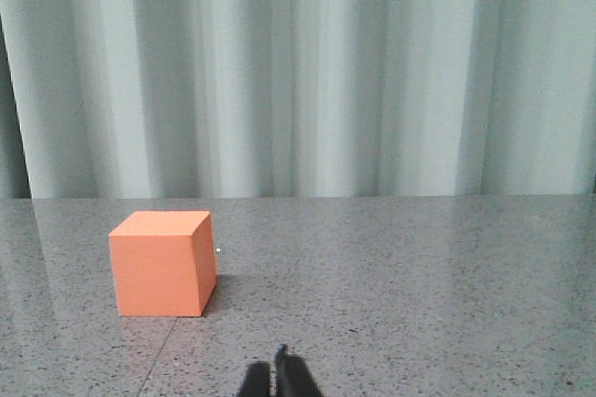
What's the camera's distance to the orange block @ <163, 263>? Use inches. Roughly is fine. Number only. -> 15
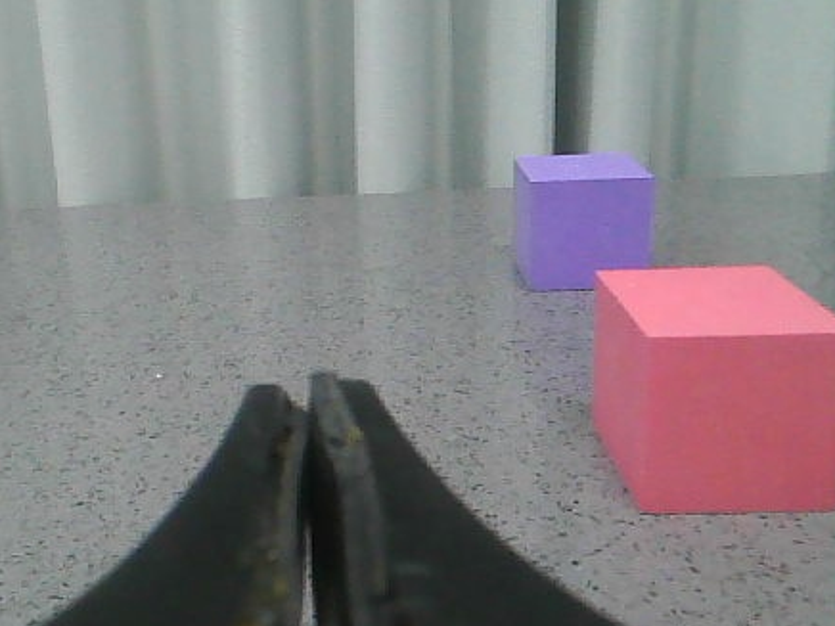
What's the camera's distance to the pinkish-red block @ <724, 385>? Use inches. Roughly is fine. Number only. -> 11
